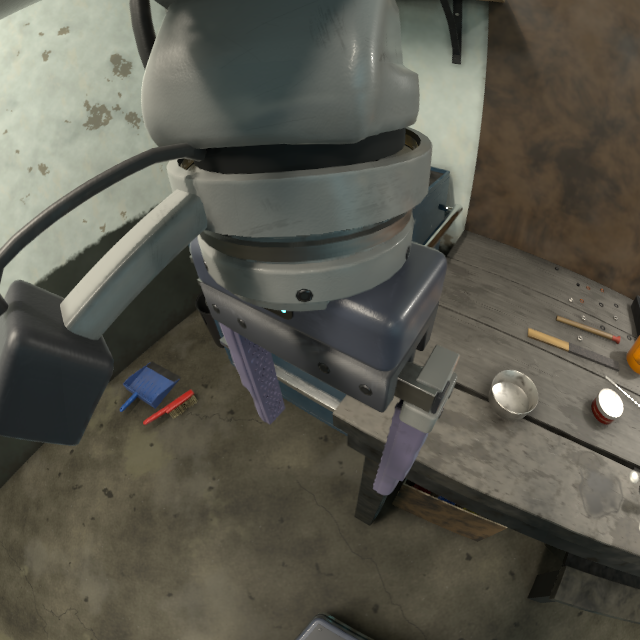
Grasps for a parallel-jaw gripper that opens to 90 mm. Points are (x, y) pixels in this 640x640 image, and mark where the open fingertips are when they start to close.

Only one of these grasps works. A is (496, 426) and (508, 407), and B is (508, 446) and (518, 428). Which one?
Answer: A

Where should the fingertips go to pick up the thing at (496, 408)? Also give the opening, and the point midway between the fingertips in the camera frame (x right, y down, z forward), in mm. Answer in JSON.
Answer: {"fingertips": [[480, 399], [523, 425]], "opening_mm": 88, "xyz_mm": [298, 151, 470]}

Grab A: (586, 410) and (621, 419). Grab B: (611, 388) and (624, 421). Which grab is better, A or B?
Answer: A

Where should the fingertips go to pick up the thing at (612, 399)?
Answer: [[591, 394], [617, 425]]

